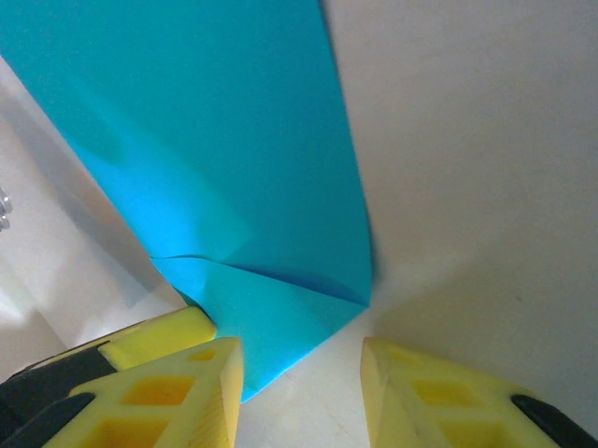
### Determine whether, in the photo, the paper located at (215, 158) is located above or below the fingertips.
above

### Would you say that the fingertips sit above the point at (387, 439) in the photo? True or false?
true

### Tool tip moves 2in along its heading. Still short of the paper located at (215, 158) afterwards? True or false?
false

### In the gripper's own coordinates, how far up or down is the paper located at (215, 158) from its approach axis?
up 1.8in

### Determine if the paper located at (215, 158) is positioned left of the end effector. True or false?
true

